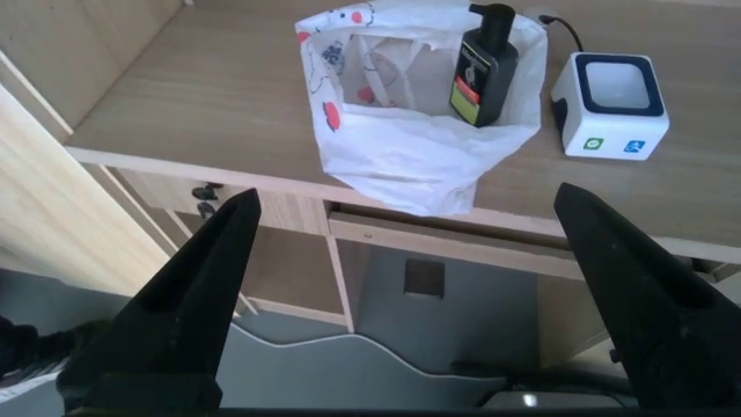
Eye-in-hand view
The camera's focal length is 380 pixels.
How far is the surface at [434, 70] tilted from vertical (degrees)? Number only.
84

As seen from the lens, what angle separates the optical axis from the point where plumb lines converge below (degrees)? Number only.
34

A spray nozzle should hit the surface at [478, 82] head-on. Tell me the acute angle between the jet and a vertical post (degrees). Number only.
89

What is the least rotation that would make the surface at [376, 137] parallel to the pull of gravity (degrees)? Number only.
23

